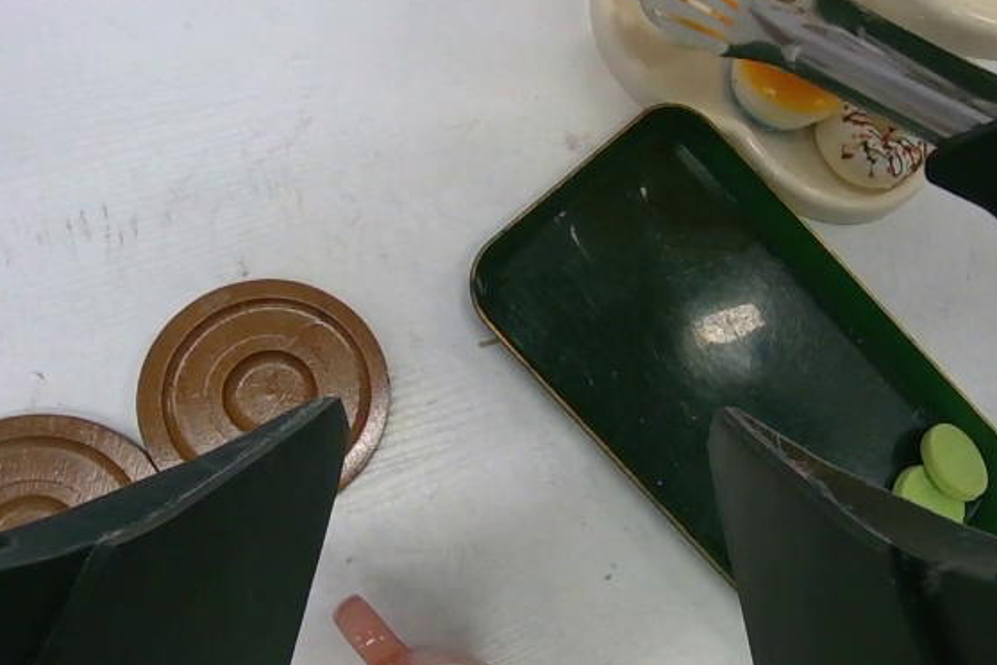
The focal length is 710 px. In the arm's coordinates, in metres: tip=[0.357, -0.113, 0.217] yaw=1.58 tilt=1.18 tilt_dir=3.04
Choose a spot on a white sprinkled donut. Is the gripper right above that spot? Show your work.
White sprinkled donut: pixel (867, 151)
Spot straight below the gripper: (430, 484)
Gap right in the image ≈ 0.241 m
Gap up in the image ≈ 0.198 m
Image right, in the arm's axes = (cos(yaw), sin(yaw)) = (cos(1.58), sin(1.58)) = (-0.009, 1.000)
Image up, in the arm's axes = (-sin(yaw), cos(yaw)) = (-1.000, -0.009)
Move = gap right × image right + gap up × image up = 0.241 × (-0.009, 1.000) + 0.198 × (-1.000, -0.009) = (-0.200, 0.239) m
Goal = tip + move = (0.357, -0.113) + (-0.200, 0.239) = (0.157, 0.126) m
Length of the move = √((-0.200)² + 0.239²) = 0.312 m
Lined up (within 0.02 m)? 0.312 ≥ 0.02, so no
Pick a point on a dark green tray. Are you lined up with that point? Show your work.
Dark green tray: pixel (665, 295)
Spot straight below the gripper: (430, 484)
Gap right in the image ≈ 0.123 m
Gap up in the image ≈ 0.107 m
Image right, in the arm's axes = (cos(yaw), sin(yaw)) = (cos(1.58), sin(1.58)) = (-0.009, 1.000)
Image up, in the arm's axes = (-sin(yaw), cos(yaw)) = (-1.000, -0.009)
Move = gap right × image right + gap up × image up = 0.123 × (-0.009, 1.000) + 0.107 × (-1.000, -0.009) = (-0.108, 0.122) m
Goal = tip + move = (0.357, -0.113) + (-0.108, 0.122) = (0.249, 0.009) m
Length of the move = √((-0.108)² + 0.122²) = 0.163 m
Lined up (within 0.02 m)? 0.163 ≥ 0.02, so no
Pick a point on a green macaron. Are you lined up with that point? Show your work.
Green macaron: pixel (951, 456)
Spot straight below the gripper: (430, 484)
Gap right in the image ≈ 0.291 m
Gap up in the image ≈ 0.023 m
Image right, in the arm's axes = (cos(yaw), sin(yaw)) = (cos(1.58), sin(1.58)) = (-0.009, 1.000)
Image up, in the arm's axes = (-sin(yaw), cos(yaw)) = (-1.000, -0.009)
Move = gap right × image right + gap up × image up = 0.291 × (-0.009, 1.000) + 0.023 × (-1.000, -0.009) = (-0.026, 0.291) m
Goal = tip + move = (0.357, -0.113) + (-0.026, 0.291) = (0.331, 0.178) m
Length of the move = √((-0.026)² + 0.291²) = 0.292 m
Lined up (within 0.02 m)? 0.292 ≥ 0.02, so no
